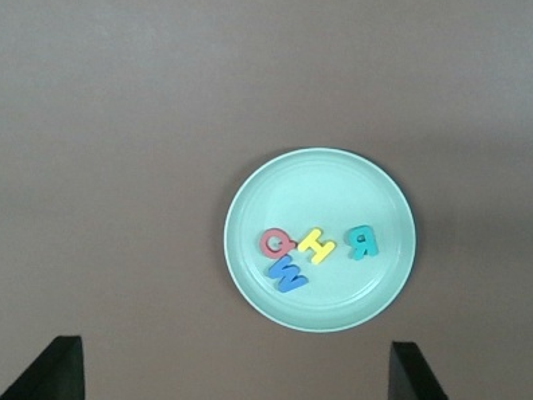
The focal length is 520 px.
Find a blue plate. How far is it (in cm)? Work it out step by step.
Position in the image: (329, 191)
Edge pixels: (224, 240), (415, 240)
Apparent size = 415 - 224 = 191 px
True size ≈ 20.0 cm
Distance = focal length × true size / apparent size = 520 × 20.0 / 191 = 54.5 cm
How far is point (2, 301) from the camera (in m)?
0.599
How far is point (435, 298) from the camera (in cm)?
57.4
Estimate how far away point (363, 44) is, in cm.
53.7
